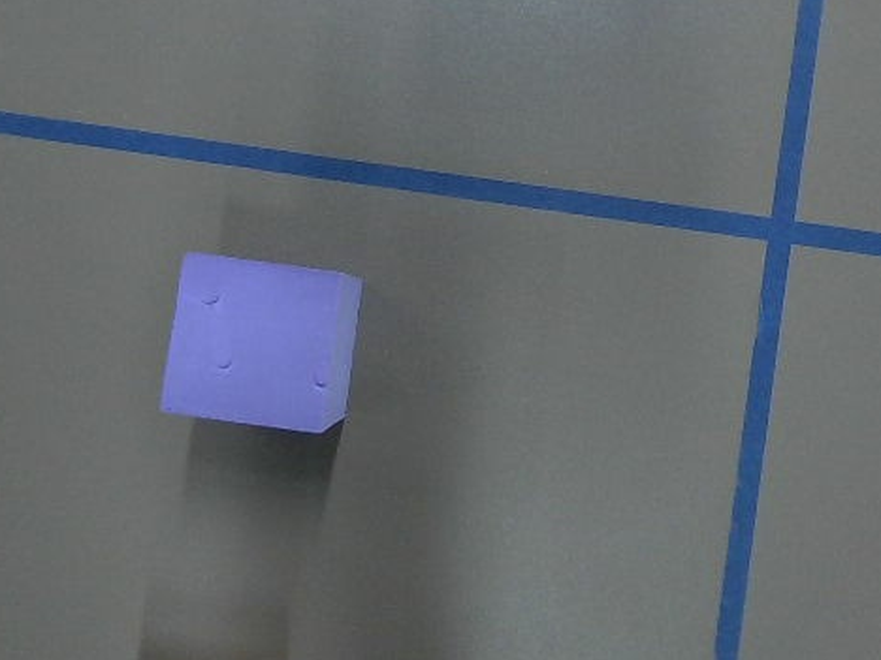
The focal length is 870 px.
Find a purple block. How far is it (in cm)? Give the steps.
Pixel: (262, 330)
Endpoints: (250, 424), (273, 264)
Size in the image = sqrt((273 - 250)**2 + (424 - 264)**2) = 162 px
True size ~ 5.9 cm
Distance from the camera = focal length * true size / size in the image = 870 * 5.9 / 162 = 31.7 cm
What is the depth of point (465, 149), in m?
0.383
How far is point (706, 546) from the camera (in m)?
0.365
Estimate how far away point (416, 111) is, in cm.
38.5
